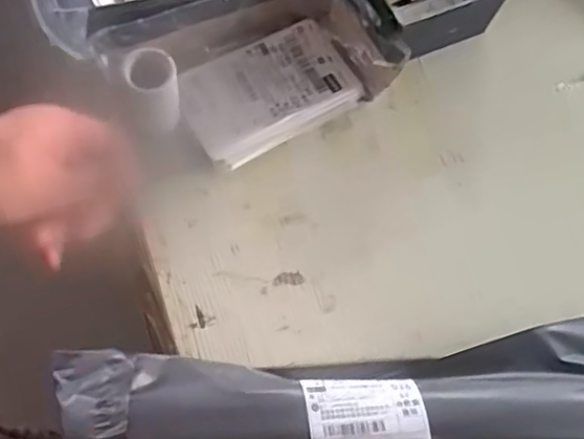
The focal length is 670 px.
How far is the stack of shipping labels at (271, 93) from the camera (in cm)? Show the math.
Endpoints: (191, 130), (341, 53)
Physical size ≈ 13.9 cm
Apparent size = √((341 - 191)² + (130 - 53)²) = 169 px
Depth = focal length · physical size / apparent size = 670 · 13.9 / 169 = 55.1 cm
